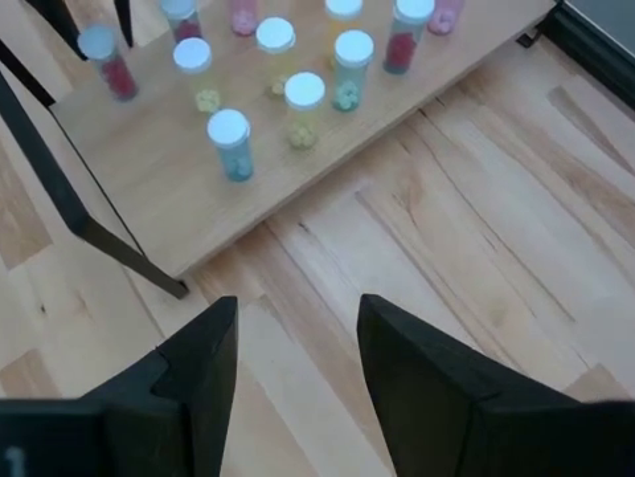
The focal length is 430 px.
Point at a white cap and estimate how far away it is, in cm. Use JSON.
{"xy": [304, 85], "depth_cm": 28.9}
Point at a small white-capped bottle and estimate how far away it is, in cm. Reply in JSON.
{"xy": [193, 57], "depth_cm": 30.1}
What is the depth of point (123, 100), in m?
0.369
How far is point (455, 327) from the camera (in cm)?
33.5
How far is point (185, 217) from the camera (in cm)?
33.2
